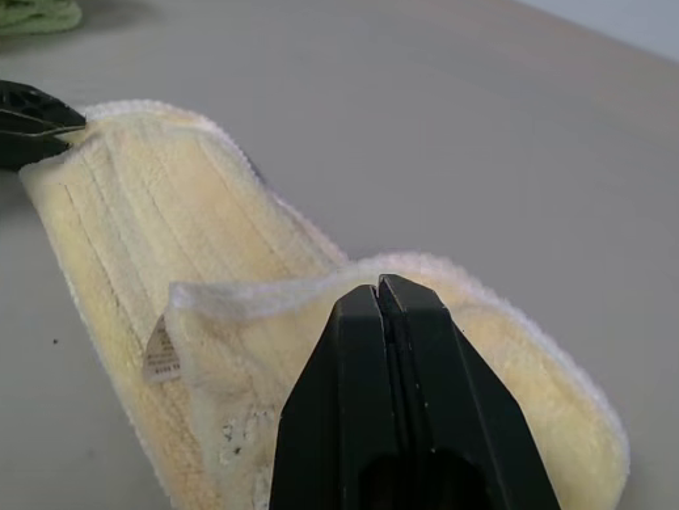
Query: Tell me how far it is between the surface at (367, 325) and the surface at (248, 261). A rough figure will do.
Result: 16 cm
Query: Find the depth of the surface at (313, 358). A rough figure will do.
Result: 7 cm
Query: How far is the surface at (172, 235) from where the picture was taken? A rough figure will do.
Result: 23 cm
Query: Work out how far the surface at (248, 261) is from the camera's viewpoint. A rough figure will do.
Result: 23 cm
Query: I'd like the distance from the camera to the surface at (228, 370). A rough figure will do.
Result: 15 cm
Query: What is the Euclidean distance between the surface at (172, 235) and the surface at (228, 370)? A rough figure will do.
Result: 10 cm
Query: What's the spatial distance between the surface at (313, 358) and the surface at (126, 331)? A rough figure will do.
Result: 15 cm
